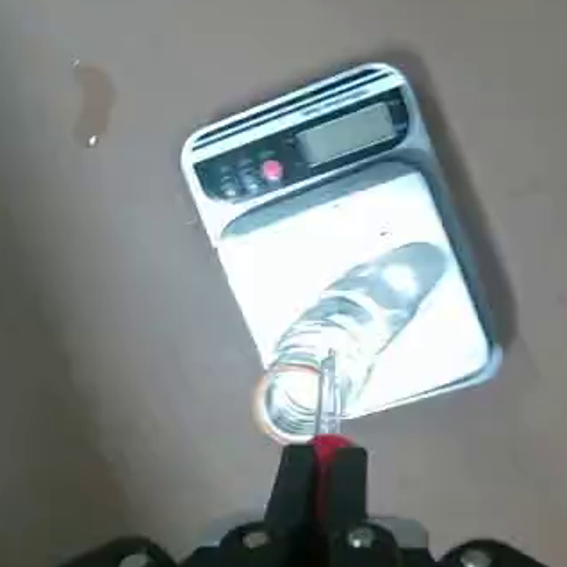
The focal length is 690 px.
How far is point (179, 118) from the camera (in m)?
0.44
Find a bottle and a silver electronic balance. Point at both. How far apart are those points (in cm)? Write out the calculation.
Bottle: at (325, 357), depth ~ 32.2 cm
Silver electronic balance: at (314, 180), depth ~ 41.6 cm
Offset across the image ~ 9.1 cm
Depth offset = 41.6 - 32.2 = 9.4 cm
Total distance = sqrt(offset across the image**2 + depth offset**2) = sqrt(9.1**2 + 9.4**2) = 13.1 cm
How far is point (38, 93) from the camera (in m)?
0.46
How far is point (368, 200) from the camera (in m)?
0.40
